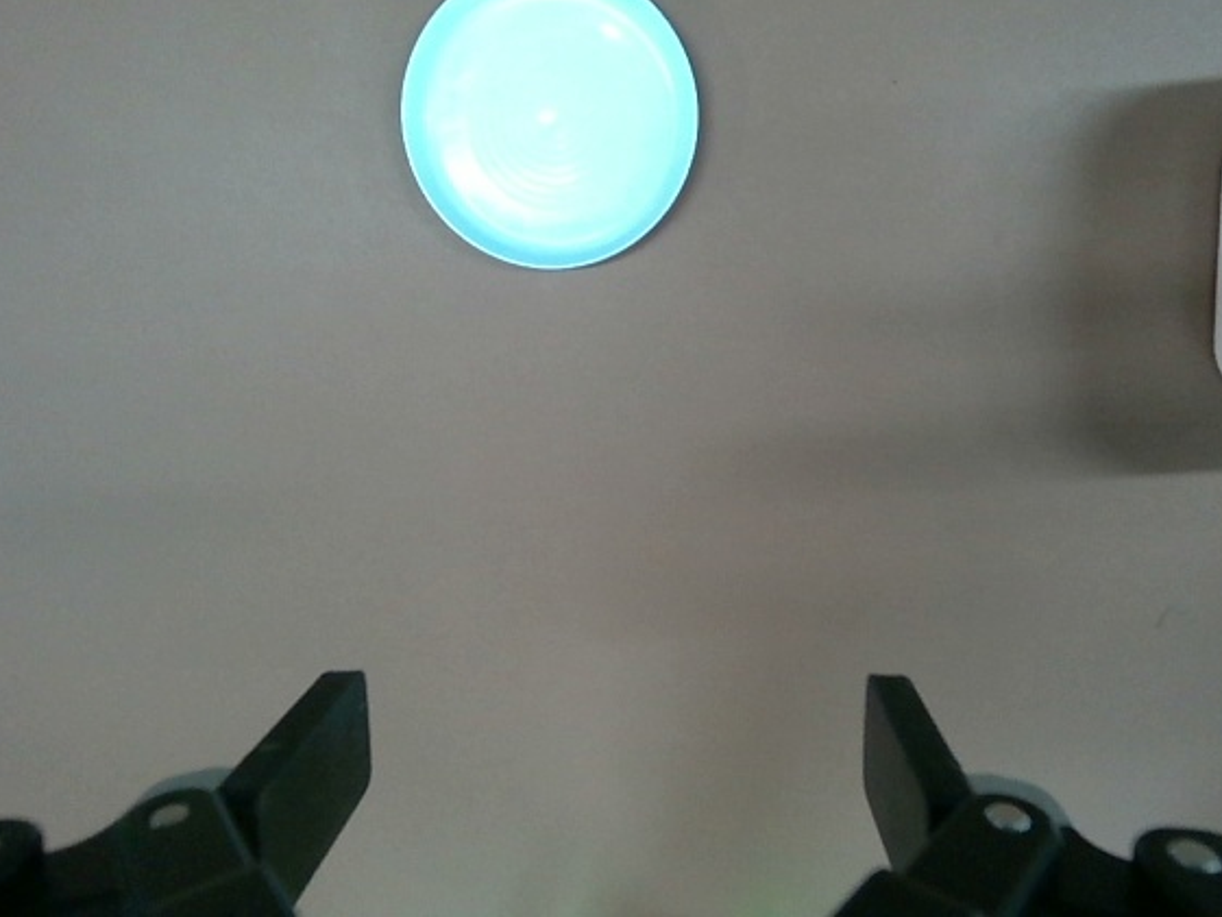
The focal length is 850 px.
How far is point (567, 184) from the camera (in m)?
0.545
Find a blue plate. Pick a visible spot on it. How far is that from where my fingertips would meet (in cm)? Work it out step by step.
Where the fingertips would meet: pixel (616, 722), depth ≈ 16.4 cm
Blue plate: pixel (547, 94), depth ≈ 53.4 cm
Forward = object depth - fingertip depth = 53.4 - 16.4 = 37.0 cm
Right of the fingertips ≈ -6.7 cm
Down from the fingertips ≈ -25.8 cm
Distance = sqrt(forward^2 + right^2 + down^2) = sqrt(37.0^2 + (-6.7)^2 + (-25.8)^2) = 45.6 cm
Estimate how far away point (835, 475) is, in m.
0.583
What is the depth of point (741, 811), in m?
0.636
